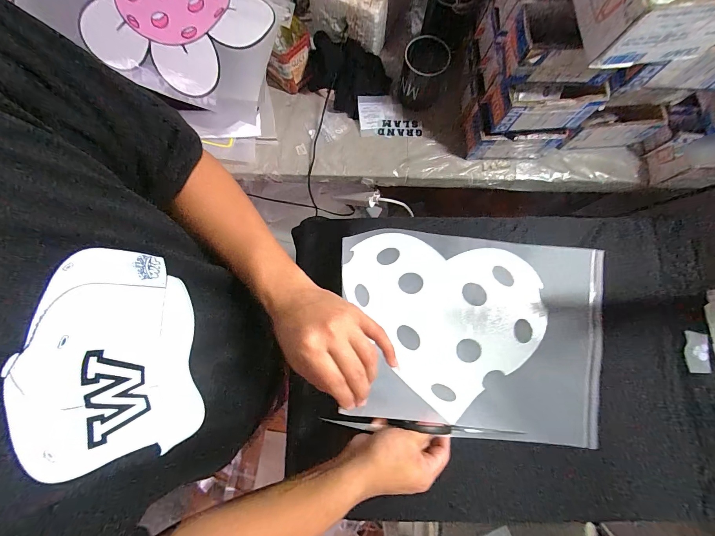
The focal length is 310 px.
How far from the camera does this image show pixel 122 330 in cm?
21.7

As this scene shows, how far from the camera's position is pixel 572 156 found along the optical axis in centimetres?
63.5

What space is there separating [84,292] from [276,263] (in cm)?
17.0

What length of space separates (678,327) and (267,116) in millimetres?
755

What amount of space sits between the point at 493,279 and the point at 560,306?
0.333 feet

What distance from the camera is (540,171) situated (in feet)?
2.04

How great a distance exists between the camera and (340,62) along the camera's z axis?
2.080ft

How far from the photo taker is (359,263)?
1.421 feet

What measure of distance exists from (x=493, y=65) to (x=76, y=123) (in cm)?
56.5

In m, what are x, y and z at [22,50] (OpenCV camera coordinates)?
(-0.199, -0.129, 0.185)

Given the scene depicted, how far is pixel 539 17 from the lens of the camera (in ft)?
1.37

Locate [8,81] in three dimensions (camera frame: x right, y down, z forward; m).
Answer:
(-0.194, -0.104, 0.173)

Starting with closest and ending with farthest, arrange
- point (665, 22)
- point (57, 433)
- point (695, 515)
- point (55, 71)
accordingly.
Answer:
point (57, 433) → point (55, 71) → point (665, 22) → point (695, 515)

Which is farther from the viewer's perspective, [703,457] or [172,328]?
[703,457]

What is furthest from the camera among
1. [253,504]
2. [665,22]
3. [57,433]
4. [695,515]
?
[695,515]

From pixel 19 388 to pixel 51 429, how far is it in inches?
1.06

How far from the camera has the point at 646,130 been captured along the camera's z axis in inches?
22.81

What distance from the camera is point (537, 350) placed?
1.435 ft

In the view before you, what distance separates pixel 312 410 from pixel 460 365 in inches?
8.32

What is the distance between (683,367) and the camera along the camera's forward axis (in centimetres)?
44.6

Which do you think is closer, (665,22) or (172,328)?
(172,328)

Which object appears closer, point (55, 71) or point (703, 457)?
point (55, 71)

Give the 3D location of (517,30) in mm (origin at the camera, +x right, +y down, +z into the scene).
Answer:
(226, -335, 439)
